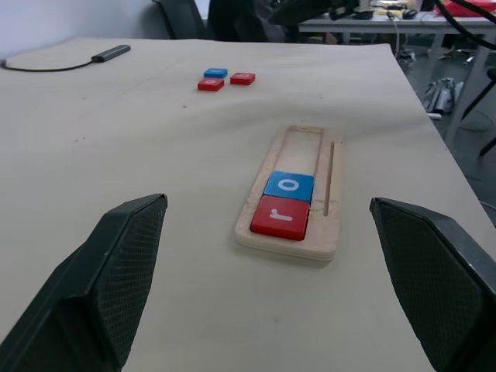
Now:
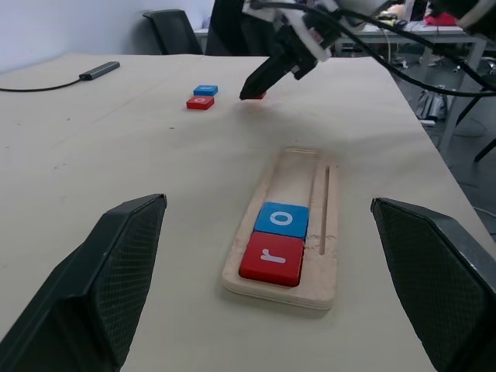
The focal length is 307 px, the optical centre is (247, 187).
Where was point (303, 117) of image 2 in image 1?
[310, 99]
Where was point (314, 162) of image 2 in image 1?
[320, 138]
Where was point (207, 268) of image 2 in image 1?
[220, 226]
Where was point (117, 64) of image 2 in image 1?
[128, 47]
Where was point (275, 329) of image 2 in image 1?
[282, 276]
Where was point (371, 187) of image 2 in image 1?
[373, 162]
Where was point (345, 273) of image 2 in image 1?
[346, 232]
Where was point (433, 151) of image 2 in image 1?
[434, 132]
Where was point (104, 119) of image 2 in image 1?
[118, 98]
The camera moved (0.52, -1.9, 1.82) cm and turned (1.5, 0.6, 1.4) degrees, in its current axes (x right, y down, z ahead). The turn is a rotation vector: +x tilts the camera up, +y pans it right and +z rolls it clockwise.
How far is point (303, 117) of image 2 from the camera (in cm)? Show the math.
Match in image 1: (310, 99)
Lens distortion: small
Without the rotation = (310, 99) rotated by (-1.5, -0.6, -1.4) degrees = (304, 106)
Parallax in y = 106 - 117 = -11 px
Pixels from centre = 106 - 187 = -81 px
Depth = (focal length · move down - pixels from centre · move ahead) / parallax = (307 · (-1.9) - (-81) · 1.82) / (-11) = (-583.3 - (-147.42)) / (-11) = -435.88 / (-11) = 39.6 cm
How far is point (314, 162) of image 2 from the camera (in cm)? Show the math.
Match in image 1: (320, 138)
Lens distortion: small
Without the rotation = (320, 138) rotated by (-1.5, -0.6, -1.4) degrees = (315, 145)
Parallax in y = 145 - 162 = -17 px
Pixels from centre = 145 - 187 = -42 px
Depth = (focal length · move down - pixels from centre · move ahead) / parallax = (307 · (-1.9) - (-42) · 1.82) / (-17) = (-583.3 - (-76.44)) / (-17) = -506.86 / (-17) = 29.8 cm
